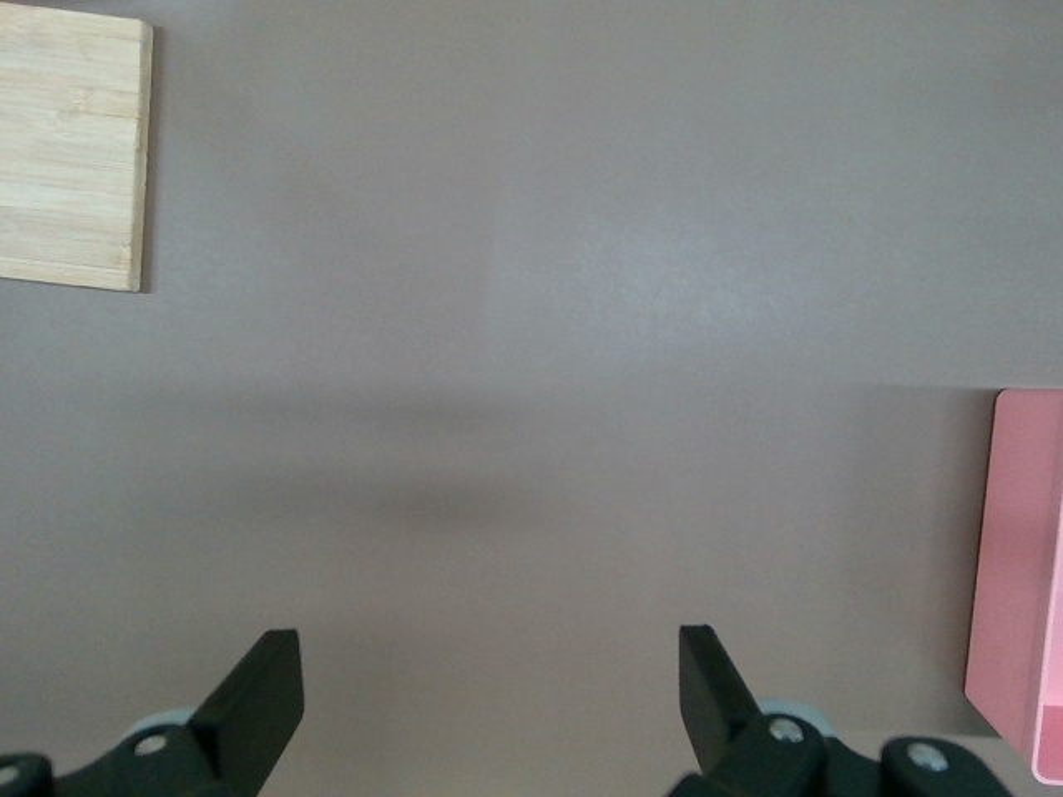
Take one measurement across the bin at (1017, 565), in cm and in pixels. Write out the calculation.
Physical span ~ 30.1 cm
Opposite edges: (1014, 391), (1014, 746)
Span in pixels = 746 - 391 = 355 px
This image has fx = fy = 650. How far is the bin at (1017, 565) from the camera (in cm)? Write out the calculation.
Depth = focal length * physical span / span in pixels = 650 * 30.1 / 355 = 55.1 cm
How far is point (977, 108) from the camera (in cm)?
56.0
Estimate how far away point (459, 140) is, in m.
0.580
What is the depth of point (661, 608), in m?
0.615
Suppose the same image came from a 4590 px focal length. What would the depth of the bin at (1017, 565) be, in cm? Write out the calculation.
Depth = focal length * physical span / span in pixels = 4590 * 30.1 / 355 = 389.2 cm
